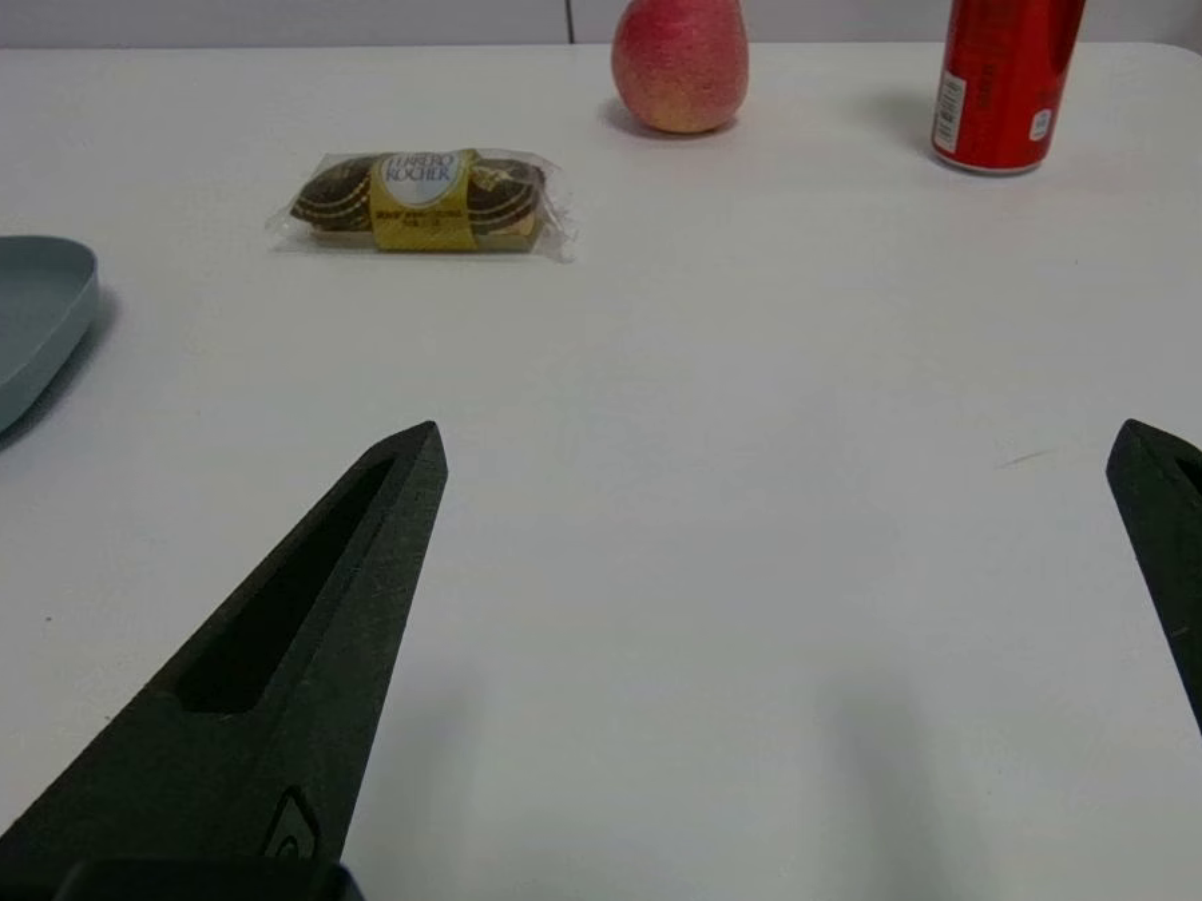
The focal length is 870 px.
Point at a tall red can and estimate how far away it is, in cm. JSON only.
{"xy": [1004, 118], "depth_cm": 40.2}
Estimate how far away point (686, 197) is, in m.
0.413
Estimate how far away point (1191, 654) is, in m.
0.097
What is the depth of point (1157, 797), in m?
0.193
